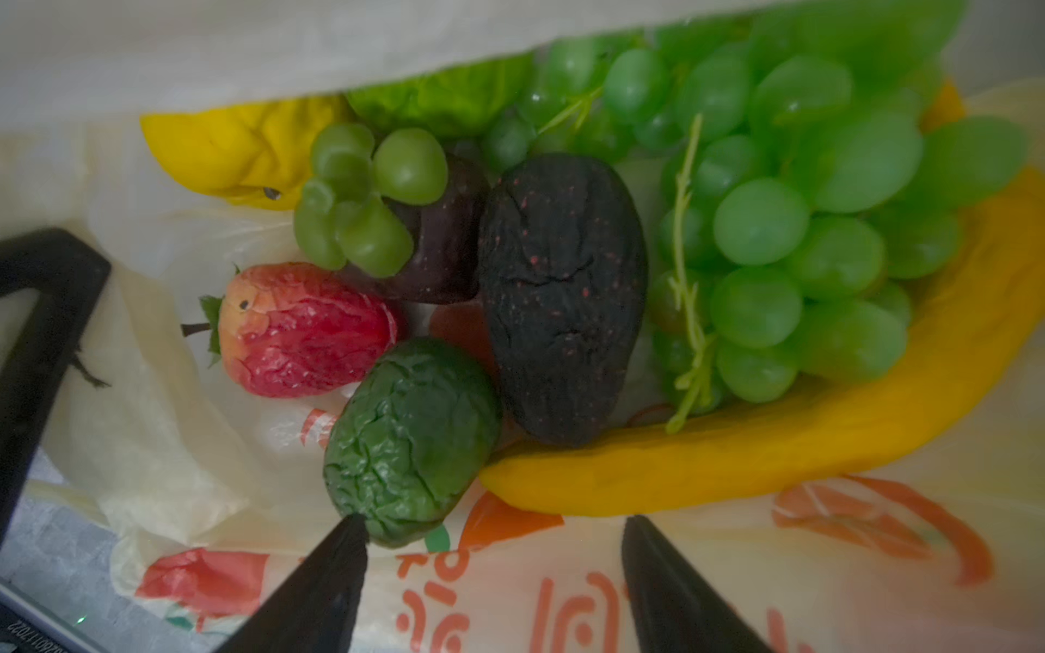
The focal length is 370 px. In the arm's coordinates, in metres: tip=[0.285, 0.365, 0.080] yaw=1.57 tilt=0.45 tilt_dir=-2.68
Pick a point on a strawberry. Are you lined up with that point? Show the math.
Strawberry: at (302, 332)
Going straight down, the gripper lands at: (521, 476)
Gap right in the image ≈ -0.077 m
Gap up in the image ≈ 0.046 m
Image right, in the arm's axes = (cos(yaw), sin(yaw)) = (cos(1.57), sin(1.57)) = (0.001, 1.000)
Image up, in the arm's axes = (-sin(yaw), cos(yaw)) = (-1.000, 0.001)
Move = gap right × image right + gap up × image up = -0.077 × (0.001, 1.000) + 0.046 × (-1.000, 0.001) = (-0.046, -0.077) m
Target = tip + move = (0.285, 0.365) + (-0.046, -0.077) = (0.239, 0.288) m
Distance to move = √((-0.046)² + (-0.077)²) = 0.090 m
Lined up (within 0.02 m)? 0.090 ≥ 0.02, so no
